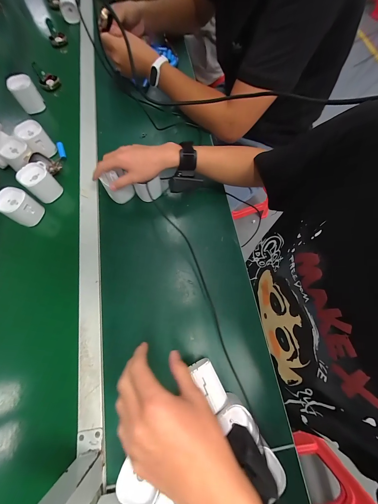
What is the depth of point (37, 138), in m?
0.467
